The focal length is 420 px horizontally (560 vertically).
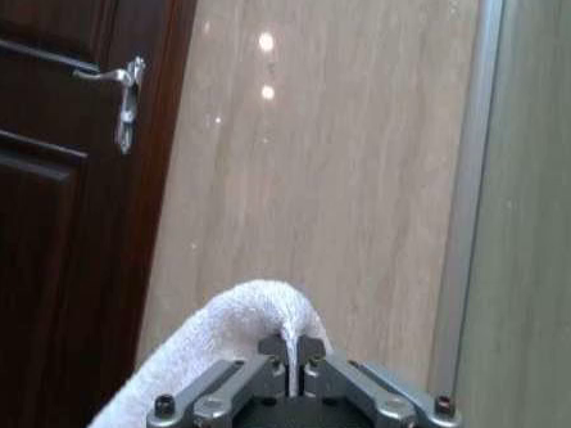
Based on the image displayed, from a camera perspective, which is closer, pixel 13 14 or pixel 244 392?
pixel 244 392

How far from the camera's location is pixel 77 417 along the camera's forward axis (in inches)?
32.29

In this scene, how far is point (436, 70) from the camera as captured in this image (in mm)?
816

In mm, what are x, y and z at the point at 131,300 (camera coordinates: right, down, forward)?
(-270, 113, 716)

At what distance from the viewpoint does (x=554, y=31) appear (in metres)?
0.762

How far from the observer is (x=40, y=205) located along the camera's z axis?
2.742ft

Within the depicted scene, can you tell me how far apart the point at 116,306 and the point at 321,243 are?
0.381 meters

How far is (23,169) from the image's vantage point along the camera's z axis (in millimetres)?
837

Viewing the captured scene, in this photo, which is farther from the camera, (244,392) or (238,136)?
(238,136)

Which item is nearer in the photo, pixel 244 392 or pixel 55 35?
pixel 244 392

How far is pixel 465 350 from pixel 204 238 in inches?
19.32

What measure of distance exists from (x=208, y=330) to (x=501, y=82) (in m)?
0.743

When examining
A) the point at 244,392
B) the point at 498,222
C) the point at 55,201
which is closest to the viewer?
the point at 244,392

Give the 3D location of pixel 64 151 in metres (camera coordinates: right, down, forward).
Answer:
(-0.462, -0.099, 0.845)

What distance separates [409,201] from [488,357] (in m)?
0.244

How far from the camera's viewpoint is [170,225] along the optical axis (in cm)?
75.4

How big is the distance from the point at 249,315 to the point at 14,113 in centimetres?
85.4

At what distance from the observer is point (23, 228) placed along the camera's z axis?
2.727ft

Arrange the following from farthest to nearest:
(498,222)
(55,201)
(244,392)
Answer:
1. (55,201)
2. (498,222)
3. (244,392)

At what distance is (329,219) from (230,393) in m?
0.657

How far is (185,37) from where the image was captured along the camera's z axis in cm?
75.1

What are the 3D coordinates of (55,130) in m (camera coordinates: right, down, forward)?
(-0.482, -0.132, 0.846)

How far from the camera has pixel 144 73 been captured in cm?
85.4
